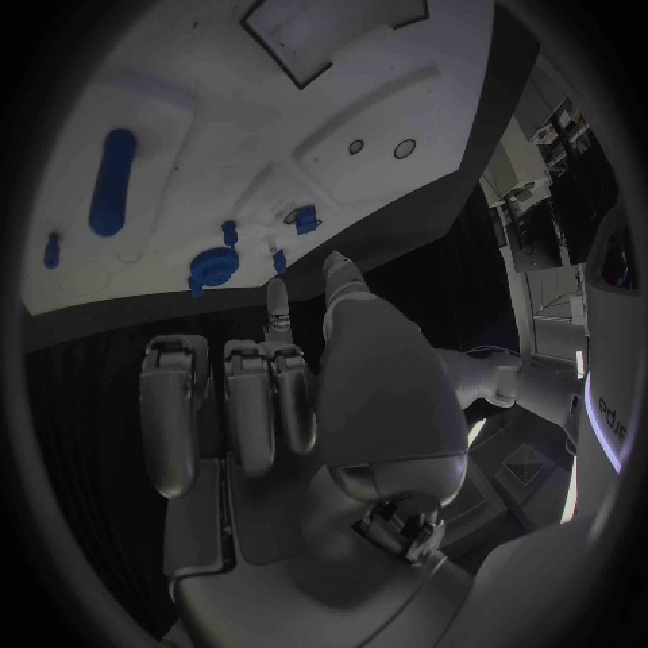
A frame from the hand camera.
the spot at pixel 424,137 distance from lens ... 4 in
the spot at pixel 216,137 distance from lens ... 3 in
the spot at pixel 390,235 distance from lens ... 15 in
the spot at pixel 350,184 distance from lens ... 6 in
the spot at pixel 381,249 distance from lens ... 18 in
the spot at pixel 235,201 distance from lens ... 5 in
